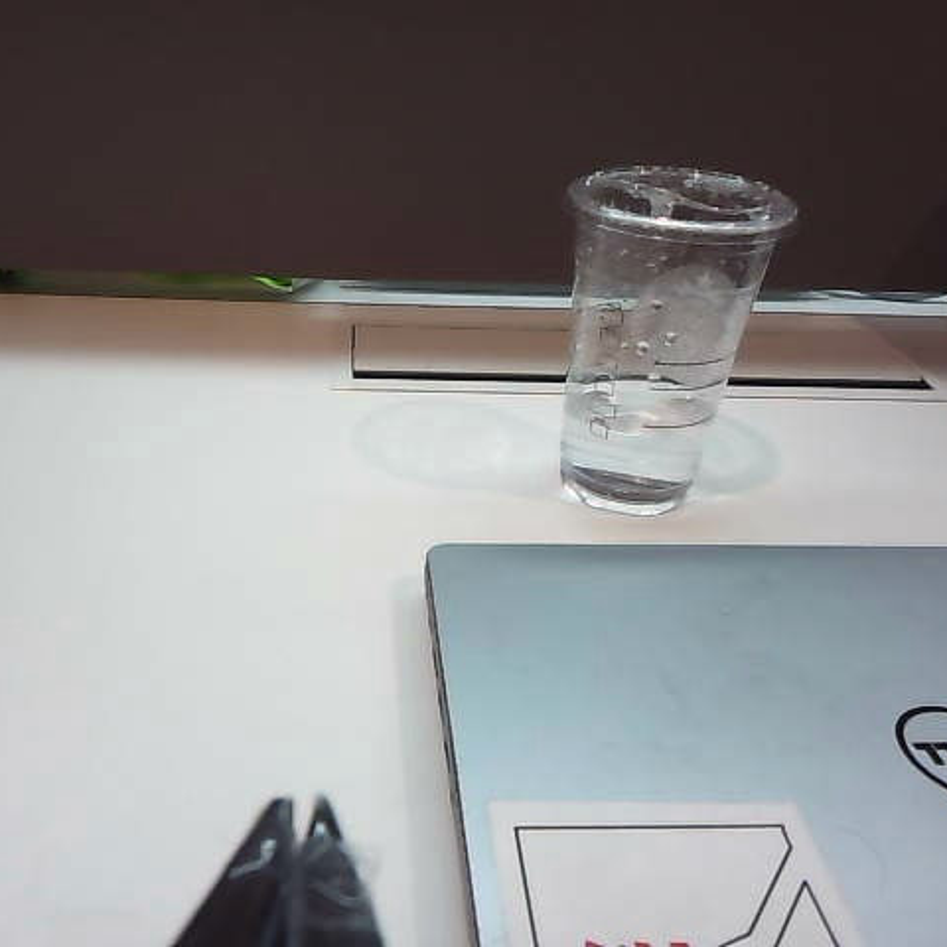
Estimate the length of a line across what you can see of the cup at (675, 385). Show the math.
Real size ~ 15.8 cm
Opposite edges: (671, 507), (684, 168)
Size in the image = sqrt((684 - 671)**2 + (507 - 168)**2) = 339 px
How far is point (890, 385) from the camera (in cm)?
58.6
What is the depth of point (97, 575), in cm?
37.9
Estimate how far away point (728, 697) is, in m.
0.30
